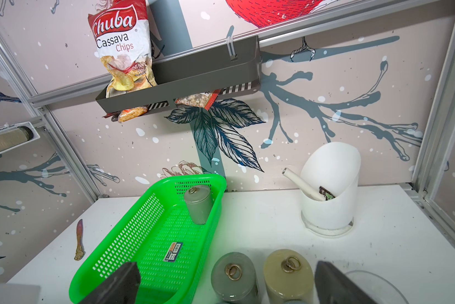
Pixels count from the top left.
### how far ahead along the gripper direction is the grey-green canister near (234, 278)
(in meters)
0.133m.

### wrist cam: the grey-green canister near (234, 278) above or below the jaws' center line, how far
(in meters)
Down: 0.206m.

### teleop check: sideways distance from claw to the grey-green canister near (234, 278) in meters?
Right: 0.014m.

